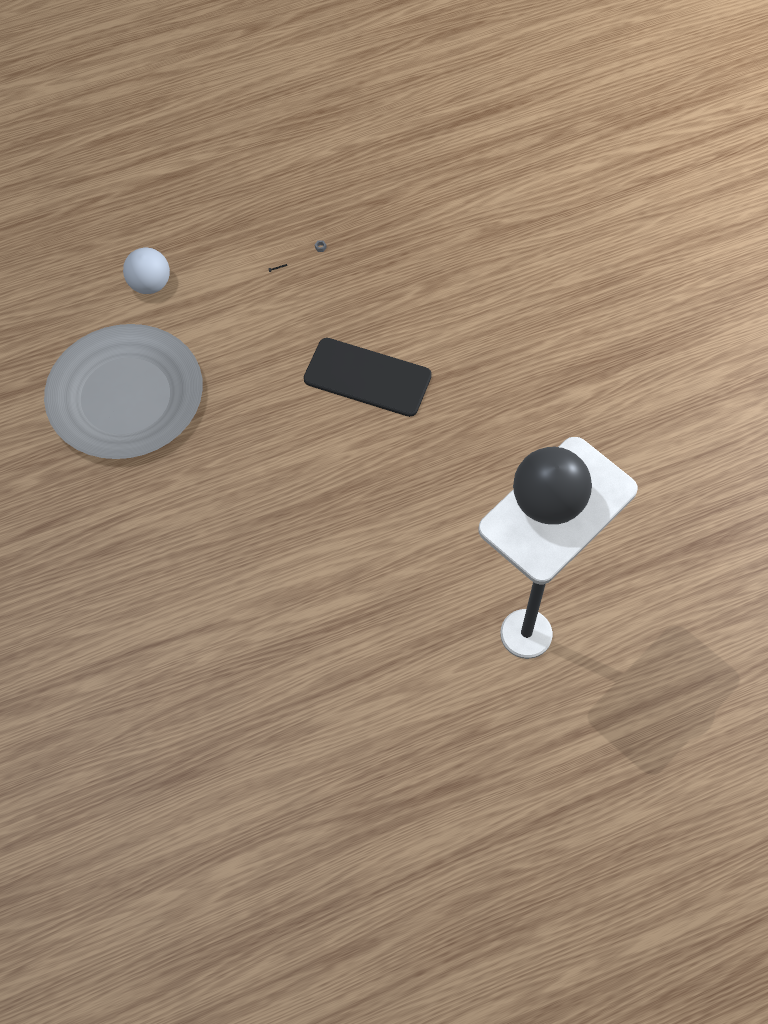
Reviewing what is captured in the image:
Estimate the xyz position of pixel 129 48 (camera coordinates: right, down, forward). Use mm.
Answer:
(-356, -648, 1804)

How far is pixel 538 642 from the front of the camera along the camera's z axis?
4.588 feet

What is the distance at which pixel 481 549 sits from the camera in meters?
1.457

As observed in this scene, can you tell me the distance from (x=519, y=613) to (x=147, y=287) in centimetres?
60.8

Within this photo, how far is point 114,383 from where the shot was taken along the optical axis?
155.4 centimetres

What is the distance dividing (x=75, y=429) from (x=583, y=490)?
0.692m

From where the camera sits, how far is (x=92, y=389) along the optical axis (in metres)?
1.550

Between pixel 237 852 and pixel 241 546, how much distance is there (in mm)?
342

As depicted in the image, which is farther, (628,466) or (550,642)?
(628,466)

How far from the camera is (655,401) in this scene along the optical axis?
1542 millimetres

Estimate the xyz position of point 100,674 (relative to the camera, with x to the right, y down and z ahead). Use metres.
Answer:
(-0.306, 0.176, 1.394)

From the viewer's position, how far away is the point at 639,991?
1.247m

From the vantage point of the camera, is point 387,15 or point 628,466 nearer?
point 628,466

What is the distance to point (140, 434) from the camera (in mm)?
1518

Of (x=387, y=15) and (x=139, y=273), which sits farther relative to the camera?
(x=387, y=15)

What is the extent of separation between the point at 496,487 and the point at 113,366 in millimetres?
487

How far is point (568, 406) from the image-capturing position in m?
1.540
